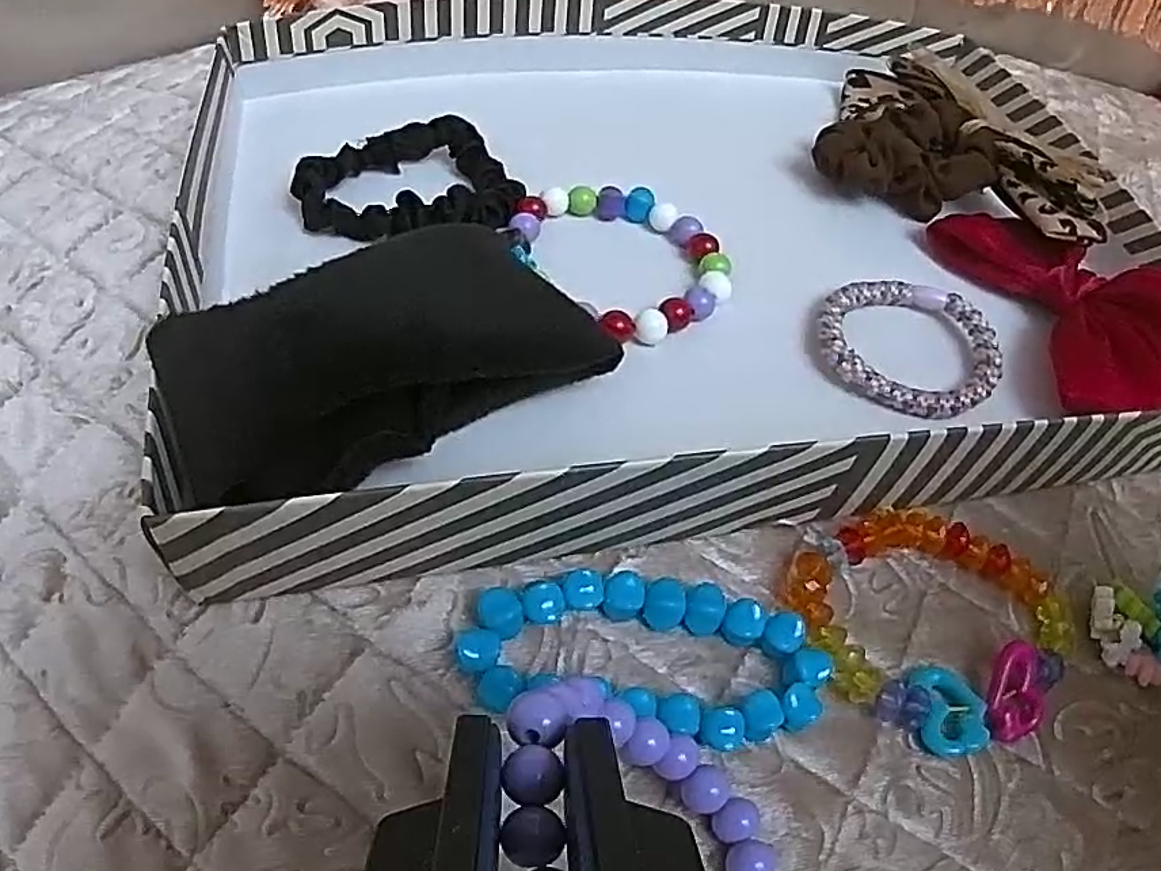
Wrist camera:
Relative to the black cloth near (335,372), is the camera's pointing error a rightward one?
yes
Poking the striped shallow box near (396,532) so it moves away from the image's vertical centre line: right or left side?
right
